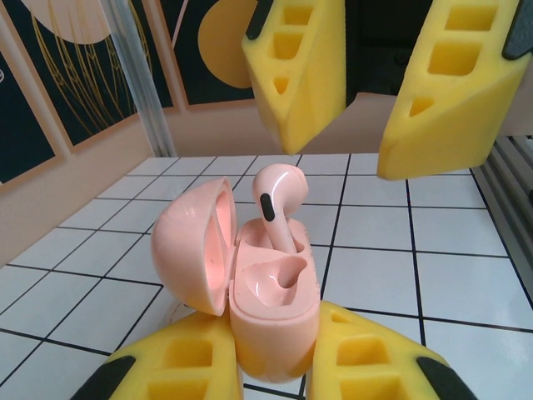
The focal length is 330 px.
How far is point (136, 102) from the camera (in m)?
0.789
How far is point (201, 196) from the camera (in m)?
0.082
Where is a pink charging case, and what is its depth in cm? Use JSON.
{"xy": [272, 300], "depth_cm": 7.8}
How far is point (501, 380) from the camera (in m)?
0.262
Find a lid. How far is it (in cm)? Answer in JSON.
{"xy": [193, 235], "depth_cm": 6.8}
